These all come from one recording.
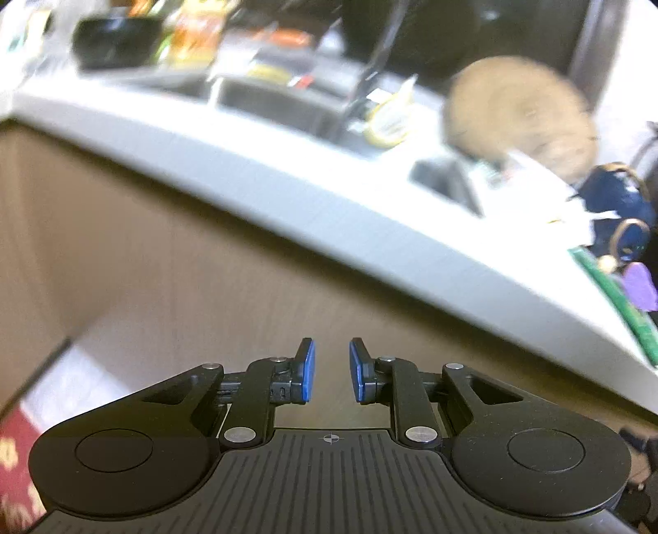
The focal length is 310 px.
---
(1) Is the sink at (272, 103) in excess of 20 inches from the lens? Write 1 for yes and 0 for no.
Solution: 1
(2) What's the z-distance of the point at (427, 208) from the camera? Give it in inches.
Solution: I'd estimate 10.9 inches.
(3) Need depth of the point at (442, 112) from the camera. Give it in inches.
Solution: Looks like 25.4 inches.
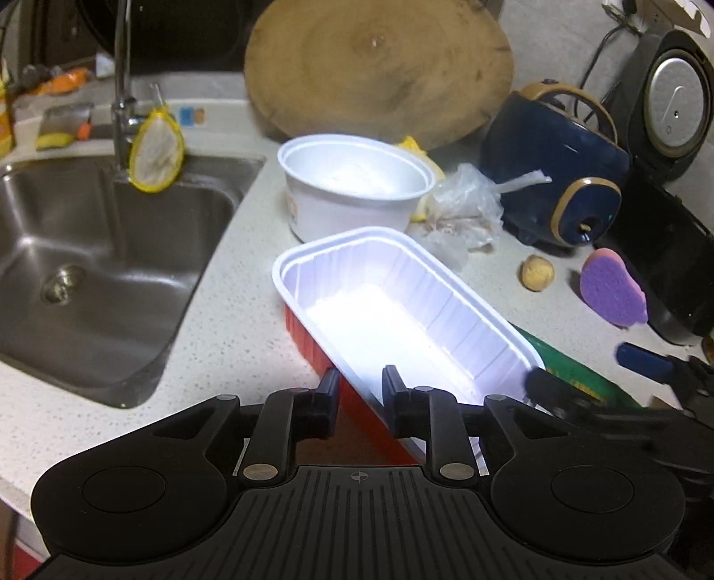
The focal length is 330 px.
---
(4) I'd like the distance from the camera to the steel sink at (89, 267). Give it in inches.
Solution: About 19.3 inches from the camera.
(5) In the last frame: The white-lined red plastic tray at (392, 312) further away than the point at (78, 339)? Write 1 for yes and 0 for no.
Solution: 0
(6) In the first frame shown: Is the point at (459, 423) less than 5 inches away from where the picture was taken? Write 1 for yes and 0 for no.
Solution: 1
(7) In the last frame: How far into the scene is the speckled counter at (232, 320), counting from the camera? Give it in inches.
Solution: Roughly 9.4 inches.
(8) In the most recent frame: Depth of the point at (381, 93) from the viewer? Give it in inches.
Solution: It's roughly 16.4 inches from the lens.
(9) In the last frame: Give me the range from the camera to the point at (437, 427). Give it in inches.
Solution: It's 3.1 inches away.
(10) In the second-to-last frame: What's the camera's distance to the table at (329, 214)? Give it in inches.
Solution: Maybe 8.9 inches.
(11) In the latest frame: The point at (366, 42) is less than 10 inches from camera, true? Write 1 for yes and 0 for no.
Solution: 0
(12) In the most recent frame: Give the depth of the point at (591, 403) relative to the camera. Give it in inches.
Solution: Estimated at 4.9 inches.
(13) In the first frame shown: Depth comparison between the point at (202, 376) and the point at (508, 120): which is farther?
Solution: The point at (508, 120), by depth.
